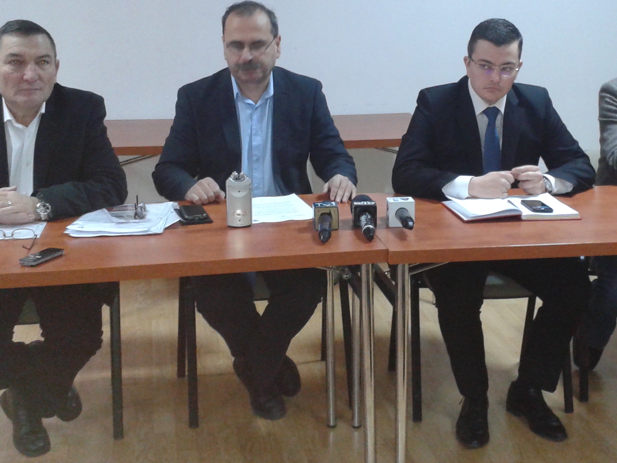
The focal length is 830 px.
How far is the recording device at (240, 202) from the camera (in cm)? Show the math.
Edge pixels: (237, 171), (238, 227)
Real size parallel to the image plane: about 14.9 cm
Size in the image = sqrt((238 - 237)^2 + (227 - 171)^2) = 56 px
Distance from the camera = focal length * real size / size in the image = 830 * 14.9 / 56 = 220.8 cm
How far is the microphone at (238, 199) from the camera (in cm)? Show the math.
Edge pixels: (238, 172), (238, 227)
Real size parallel to the image plane: about 14.8 cm
Size in the image = 227 - 172 = 55 px
Distance from the camera = focal length * real size / size in the image = 830 * 14.8 / 55 = 223.3 cm
